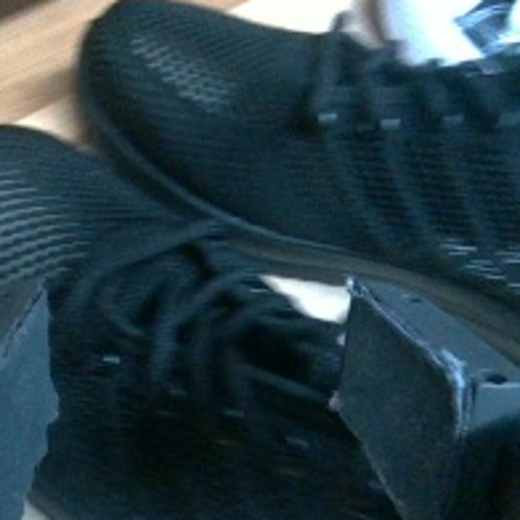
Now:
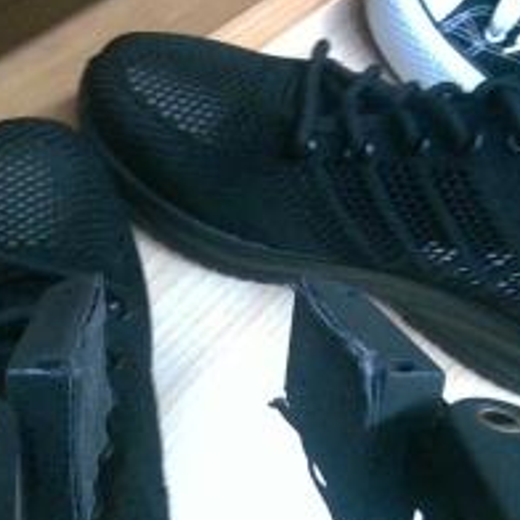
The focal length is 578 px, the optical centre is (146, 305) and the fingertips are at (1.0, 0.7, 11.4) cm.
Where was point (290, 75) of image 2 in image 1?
[304, 47]
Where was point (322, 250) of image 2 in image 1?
[331, 238]
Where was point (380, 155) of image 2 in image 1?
[404, 130]
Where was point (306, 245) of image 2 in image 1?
[314, 231]
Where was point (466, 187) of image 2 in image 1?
[497, 169]
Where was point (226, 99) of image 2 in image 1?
[237, 67]
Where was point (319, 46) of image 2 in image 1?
[334, 22]
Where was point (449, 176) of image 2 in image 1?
[478, 155]
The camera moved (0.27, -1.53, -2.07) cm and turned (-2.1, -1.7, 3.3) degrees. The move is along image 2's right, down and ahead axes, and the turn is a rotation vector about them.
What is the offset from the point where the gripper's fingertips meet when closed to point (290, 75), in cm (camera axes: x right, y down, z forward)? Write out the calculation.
Same point in image 1: (304, 47)
Lens distortion: small
With the camera's turn undone = (304, 47) rotated by (2.1, 1.7, -3.3) degrees = (309, 9)
Shift in y = 9 - 75 = -66 px
Pixels from centre = 9 - 305 = -296 px
Depth = (focal length × move down - pixels from centre × move ahead) / shift = (578 × (-1.53) - (-296) × (-2.07)) / (-66) = (-884.34 - 612.72) / (-66) = -1497.06 / (-66) = 22.7 cm
Right of the camera = (x - centre x) × depth / focal length = (290 - 146) × 22.7 / 578 = 5.7 cm
Down from the camera = (y - centre y) × depth / focal length = (75 - 305) × 22.7 / 578 = -9.0 cm
From the fingertips = (right, down, depth) - fingertips = (5.7, -9.0, 22.7) - (1.0, 0.7, 11.4) = (4.7, -9.7, 11.3) cm
Would the fingertips close on that exact spot? no
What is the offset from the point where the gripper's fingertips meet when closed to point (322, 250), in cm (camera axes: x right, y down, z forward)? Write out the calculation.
Same point in image 1: (331, 238)
Lens distortion: small
With the camera's turn undone = (331, 238) rotated by (2.1, 1.7, -3.3) degrees = (346, 204)
Shift in y = 204 - 250 = -46 px
Pixels from centre = 204 - 305 = -101 px
Depth = (focal length × move down - pixels from centre × move ahead) / shift = (578 × (-1.53) - (-101) × (-2.07)) / (-46) = (-884.34 - 209.07) / (-46) = -1093.41 / (-46) = 23.8 cm
Right of the camera = (x - centre x) × depth / focal length = (322 - 146) × 23.8 / 578 = 7.2 cm
Down from the camera = (y - centre y) × depth / focal length = (250 - 305) × 23.8 / 578 = -2.3 cm
From the fingertips = (right, down, depth) - fingertips = (7.2, -2.3, 23.8) - (1.0, 0.7, 11.4) = (6.2, -3.0, 12.4) cm
Would the fingertips close on that exact spot? no
